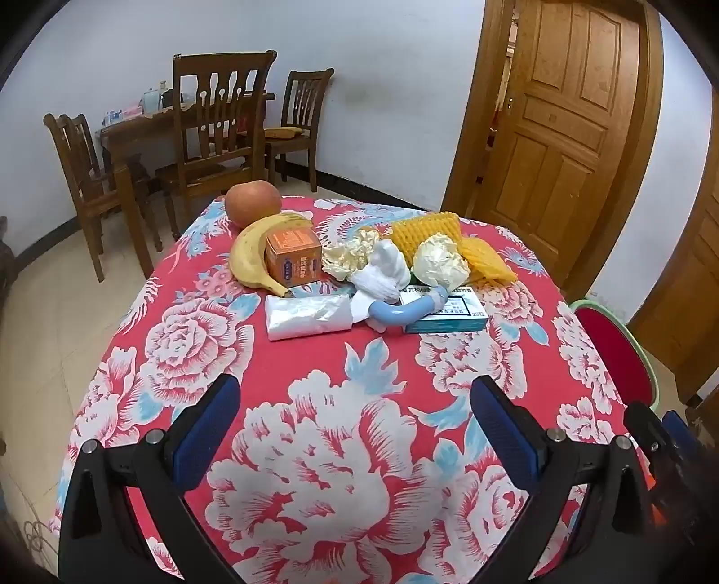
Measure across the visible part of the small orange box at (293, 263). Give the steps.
True size ≈ 6.1 cm
Edges: (292, 227), (294, 285)
Size in pixels = √((294 − 292)² + (285 − 227)²) = 58 px
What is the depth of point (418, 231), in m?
0.298
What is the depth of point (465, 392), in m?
0.211
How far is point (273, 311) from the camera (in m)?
0.220
